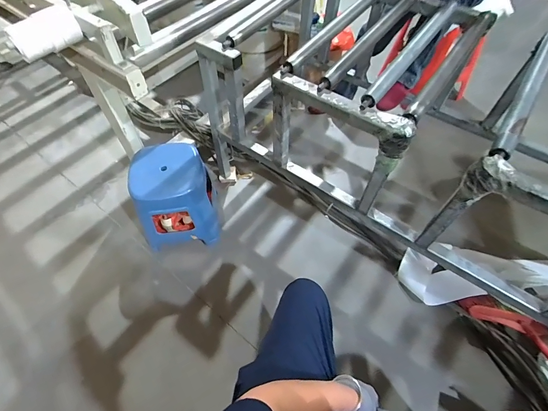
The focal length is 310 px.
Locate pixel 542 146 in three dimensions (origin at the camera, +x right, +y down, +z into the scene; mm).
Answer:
(1048, -230, 1309)

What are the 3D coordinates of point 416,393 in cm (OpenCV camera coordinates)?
(45.4, 60.5, 104.7)

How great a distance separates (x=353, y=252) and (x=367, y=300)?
20.3 centimetres

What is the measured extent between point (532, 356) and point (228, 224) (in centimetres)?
114.8

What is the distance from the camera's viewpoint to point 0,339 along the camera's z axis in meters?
1.085

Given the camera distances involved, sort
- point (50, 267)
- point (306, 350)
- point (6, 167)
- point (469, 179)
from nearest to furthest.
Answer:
point (306, 350), point (469, 179), point (50, 267), point (6, 167)

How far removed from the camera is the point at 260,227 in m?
1.349

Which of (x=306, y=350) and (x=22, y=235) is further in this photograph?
(x=22, y=235)

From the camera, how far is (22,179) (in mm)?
1488

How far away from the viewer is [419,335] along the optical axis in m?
1.134

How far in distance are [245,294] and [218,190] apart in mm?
502

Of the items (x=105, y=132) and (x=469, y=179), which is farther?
(x=105, y=132)

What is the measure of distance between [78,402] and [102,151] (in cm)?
113.4

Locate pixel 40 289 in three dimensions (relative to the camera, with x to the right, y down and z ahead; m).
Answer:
(-0.923, 0.331, 1.179)

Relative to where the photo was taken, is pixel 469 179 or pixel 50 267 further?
pixel 50 267

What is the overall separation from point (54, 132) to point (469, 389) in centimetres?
213.8

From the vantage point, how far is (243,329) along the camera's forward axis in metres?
1.126

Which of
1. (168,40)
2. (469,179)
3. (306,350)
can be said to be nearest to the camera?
(306,350)

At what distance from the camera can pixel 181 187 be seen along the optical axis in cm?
106.5

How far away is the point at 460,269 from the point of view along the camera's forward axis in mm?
957

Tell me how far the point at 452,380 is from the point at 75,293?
1.385 meters

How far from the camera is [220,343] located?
3.545 feet

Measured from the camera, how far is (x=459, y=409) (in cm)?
103.9
